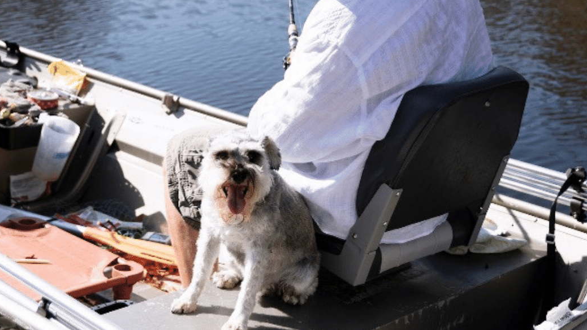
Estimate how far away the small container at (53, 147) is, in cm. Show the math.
Opposite edges: (62, 116), (48, 181)
Real size ≈ 27.5 cm
Apparent size = √((62 - 48)² + (181 - 116)²) = 66 px
Focal length ≈ 1100 px
Distance = focal length · real size / apparent size = 1100 · 27.5 / 66 = 458.3 cm
